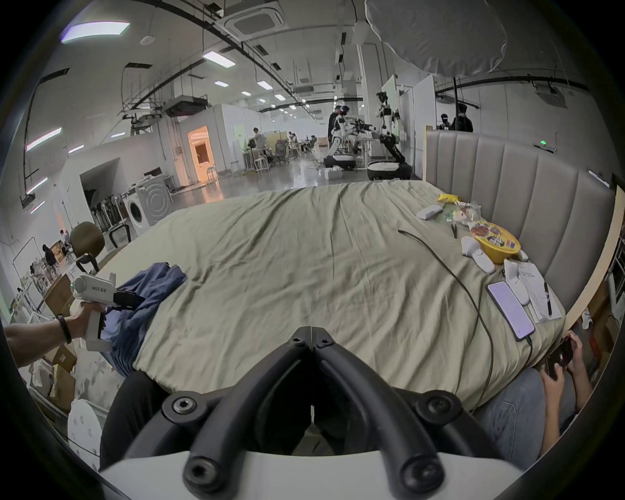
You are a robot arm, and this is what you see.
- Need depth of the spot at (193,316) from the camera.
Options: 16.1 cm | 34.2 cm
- 34.2 cm
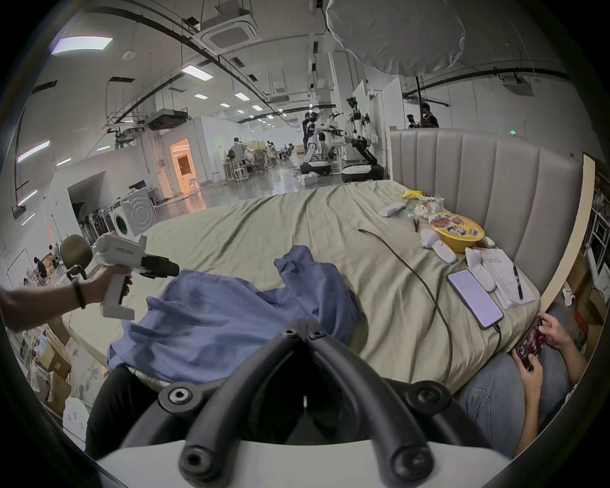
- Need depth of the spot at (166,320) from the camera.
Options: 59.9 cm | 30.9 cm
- 30.9 cm
